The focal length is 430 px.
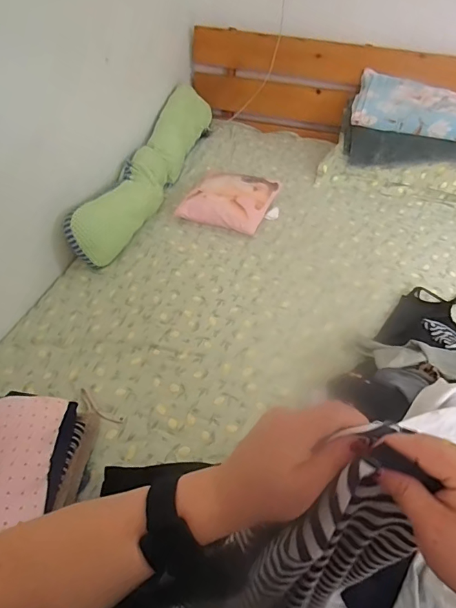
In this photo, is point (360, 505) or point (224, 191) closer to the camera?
point (360, 505)

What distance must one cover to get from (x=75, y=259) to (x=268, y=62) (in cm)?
113.5

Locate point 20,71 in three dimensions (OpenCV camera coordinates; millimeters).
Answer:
(-528, -591, 1119)

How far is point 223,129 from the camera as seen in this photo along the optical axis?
198.2 cm

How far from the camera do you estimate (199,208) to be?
57.56 inches

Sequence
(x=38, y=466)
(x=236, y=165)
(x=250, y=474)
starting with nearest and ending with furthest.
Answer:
(x=250, y=474)
(x=38, y=466)
(x=236, y=165)

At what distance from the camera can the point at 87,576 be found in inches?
11.66

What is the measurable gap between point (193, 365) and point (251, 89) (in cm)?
138.0

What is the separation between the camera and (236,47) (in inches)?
69.77

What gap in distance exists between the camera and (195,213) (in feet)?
4.828

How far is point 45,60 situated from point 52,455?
105.8 centimetres

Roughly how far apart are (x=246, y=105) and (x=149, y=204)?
2.683ft

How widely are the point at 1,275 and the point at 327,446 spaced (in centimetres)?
122.0

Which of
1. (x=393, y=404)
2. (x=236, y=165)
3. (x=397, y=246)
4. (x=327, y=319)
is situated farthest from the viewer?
(x=236, y=165)

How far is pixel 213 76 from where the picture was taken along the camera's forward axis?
6.379 ft

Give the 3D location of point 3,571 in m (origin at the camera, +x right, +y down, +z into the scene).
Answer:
(-0.151, 0.180, 0.296)

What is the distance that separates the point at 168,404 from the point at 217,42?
1544 millimetres

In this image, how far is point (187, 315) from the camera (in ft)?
3.916

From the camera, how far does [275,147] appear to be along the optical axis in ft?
6.104

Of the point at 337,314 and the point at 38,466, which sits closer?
the point at 38,466

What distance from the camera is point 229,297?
124.4 cm

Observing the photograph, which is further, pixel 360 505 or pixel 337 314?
pixel 337 314

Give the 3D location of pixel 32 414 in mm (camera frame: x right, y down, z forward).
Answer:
(-360, 205, 808)
